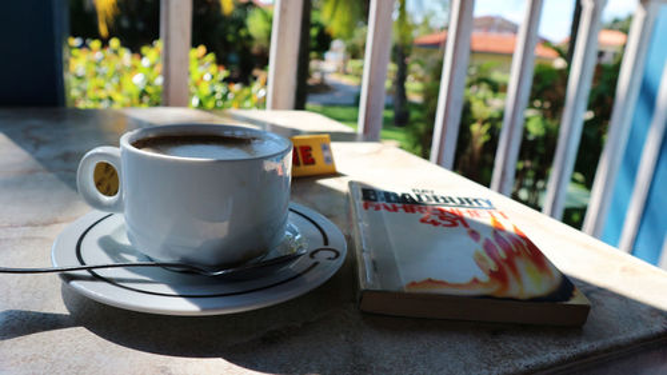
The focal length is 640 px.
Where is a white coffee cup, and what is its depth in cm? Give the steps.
Pixel: (198, 191)
Opposite edges: (78, 180), (288, 199)
Size in pixels = √((288 − 78)² + (199 − 180)²) = 211 px
Physical size ≈ 9.8 cm
Distance = focal length × physical size ÷ size in pixels = 640 × 9.8 ÷ 211 = 29.7 cm
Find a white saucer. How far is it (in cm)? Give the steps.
Pixel: (190, 286)
Opposite edges: (54, 264), (339, 267)
Size in pixels = √((339 − 54)² + (267 − 264)²) = 285 px
Physical size ≈ 13.0 cm
Distance = focal length × physical size ÷ size in pixels = 640 × 13.0 ÷ 285 = 29.2 cm
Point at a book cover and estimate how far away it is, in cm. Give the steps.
Pixel: (454, 259)
Opposite edges: (352, 222), (587, 307)
Size in pixels = √((587 − 352)² + (307 − 222)²) = 250 px
Physical size ≈ 12.4 cm
Distance = focal length × physical size ÷ size in pixels = 640 × 12.4 ÷ 250 = 31.7 cm
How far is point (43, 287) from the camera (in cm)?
30.4
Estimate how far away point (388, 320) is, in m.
0.295
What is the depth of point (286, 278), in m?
0.296
